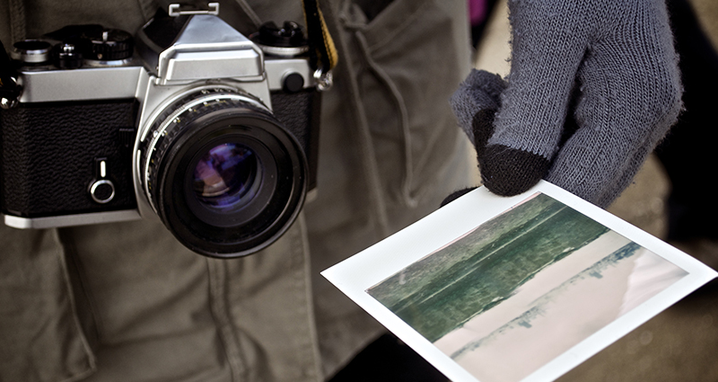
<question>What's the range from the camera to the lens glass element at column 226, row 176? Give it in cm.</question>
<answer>35.9 centimetres</answer>
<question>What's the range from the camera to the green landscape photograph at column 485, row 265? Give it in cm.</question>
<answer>30.7 centimetres</answer>
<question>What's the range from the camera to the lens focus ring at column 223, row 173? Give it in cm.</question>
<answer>35.7 centimetres</answer>
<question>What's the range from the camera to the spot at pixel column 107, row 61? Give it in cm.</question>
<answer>33.6 centimetres</answer>
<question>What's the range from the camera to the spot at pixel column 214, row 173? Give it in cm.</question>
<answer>35.4 centimetres</answer>
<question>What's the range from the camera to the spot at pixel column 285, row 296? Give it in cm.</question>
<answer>40.2 centimetres</answer>
